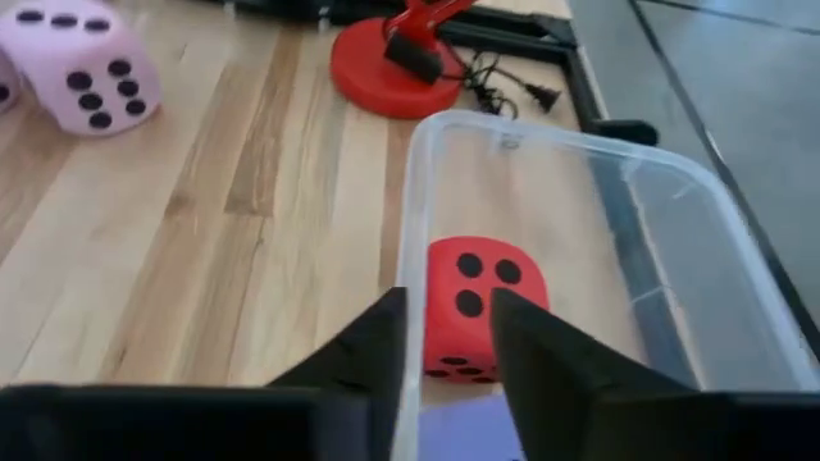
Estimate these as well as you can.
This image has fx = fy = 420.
(1) Would pulling the pink die at (72, 46) to the left bring it closer to the centre of the photo?
Solution: No.
(2) Seen from the camera, which direction should I sweep my arm to get from the pink die at (72, 46) over to the red die at (477, 264): right or left?
Solution: Right.
